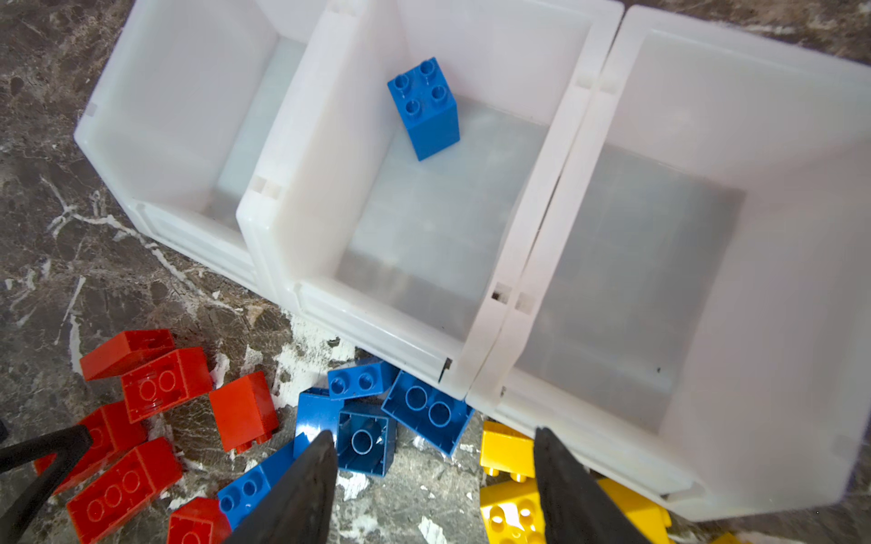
the on-screen vertical direction for getting the white bin at <379, 236> to the yellow studded plastic brick at <506, 446> is down
Considering only the image's vertical axis, the way the white bin at <379, 236> lies from the blue brick at <422, 93> is down.
